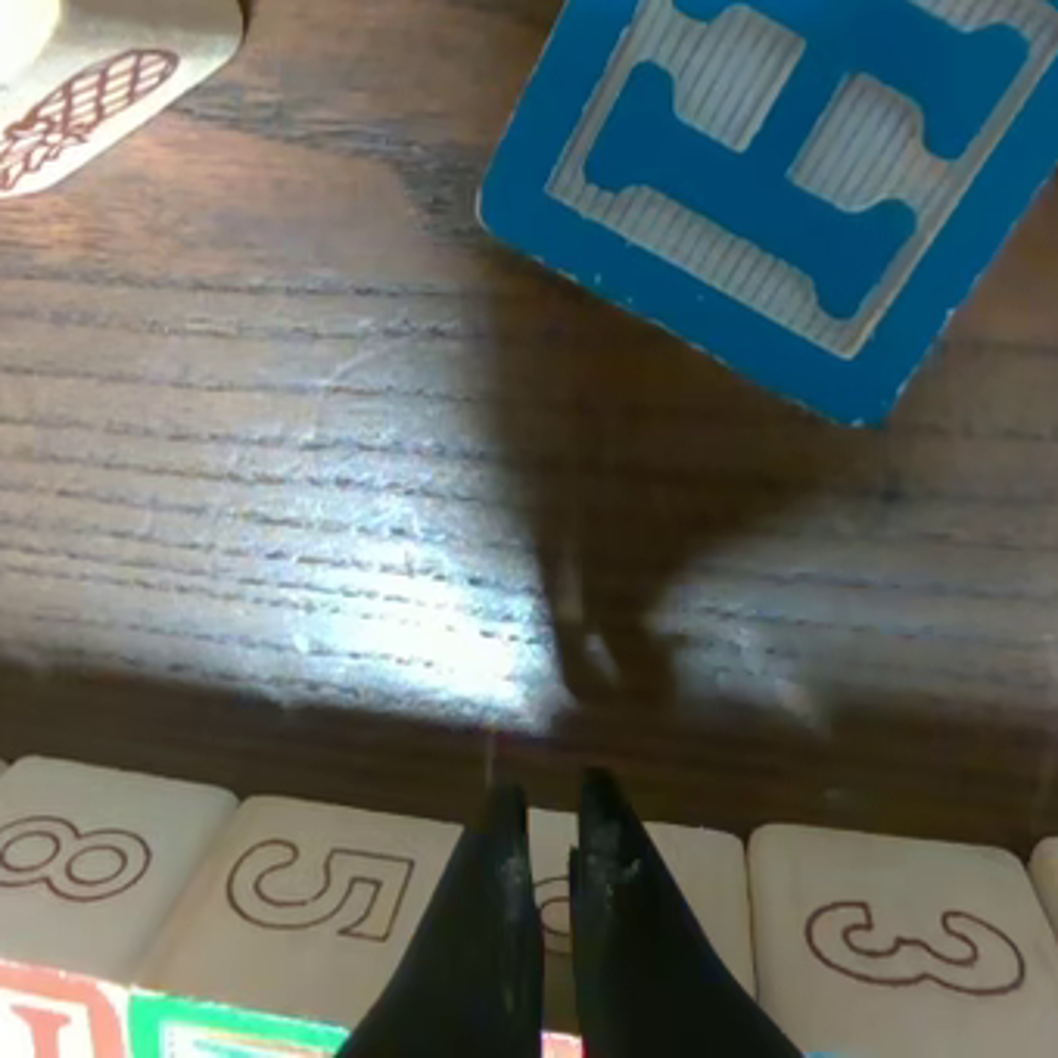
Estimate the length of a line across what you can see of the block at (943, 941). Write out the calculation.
True size ≈ 2.9 cm
Endpoints: (757, 941), (1056, 941)
Apparent size = 1056 - 757 = 299 px
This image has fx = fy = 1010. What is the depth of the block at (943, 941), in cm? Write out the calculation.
Depth = focal length · true size / apparent size = 1010 · 2.9 / 299 = 9.8 cm
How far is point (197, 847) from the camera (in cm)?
11.3
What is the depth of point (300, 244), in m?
0.098
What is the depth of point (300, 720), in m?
0.118
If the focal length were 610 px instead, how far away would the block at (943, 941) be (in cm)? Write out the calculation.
Depth = focal length · true size / apparent size = 610 · 2.9 / 299 = 5.9 cm
